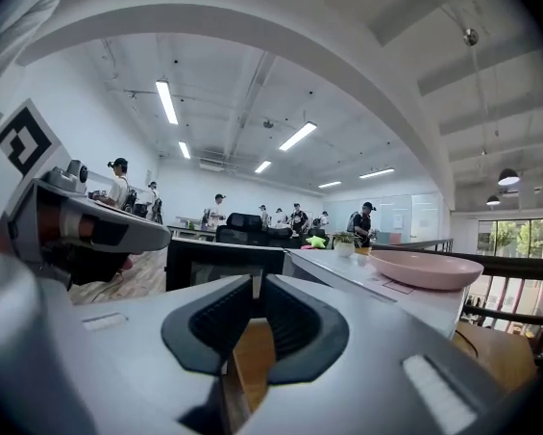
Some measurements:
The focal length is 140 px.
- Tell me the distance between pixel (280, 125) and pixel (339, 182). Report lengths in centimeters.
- 354.5 cm
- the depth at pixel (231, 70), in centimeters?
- 161.6 cm
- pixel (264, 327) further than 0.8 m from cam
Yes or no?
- no
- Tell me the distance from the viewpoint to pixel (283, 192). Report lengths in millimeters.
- 5506 mm
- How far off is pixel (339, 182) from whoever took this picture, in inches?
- 216.4 in
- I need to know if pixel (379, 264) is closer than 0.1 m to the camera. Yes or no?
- no
